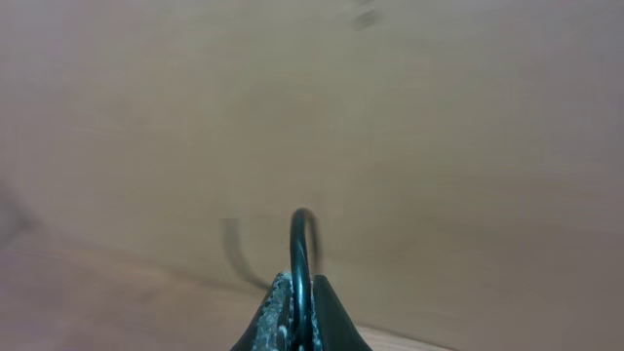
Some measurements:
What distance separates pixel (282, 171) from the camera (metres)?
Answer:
About 0.413 metres from the camera.
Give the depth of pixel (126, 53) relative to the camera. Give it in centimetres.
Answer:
That's 38.1 centimetres.
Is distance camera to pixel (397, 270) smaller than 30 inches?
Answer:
yep
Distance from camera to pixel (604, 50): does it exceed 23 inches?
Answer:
nope
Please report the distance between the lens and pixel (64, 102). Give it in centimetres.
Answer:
The camera is 47.9 centimetres from pixel (64, 102).
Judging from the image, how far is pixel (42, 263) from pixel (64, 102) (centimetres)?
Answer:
Roughly 51.8 centimetres in a straight line.
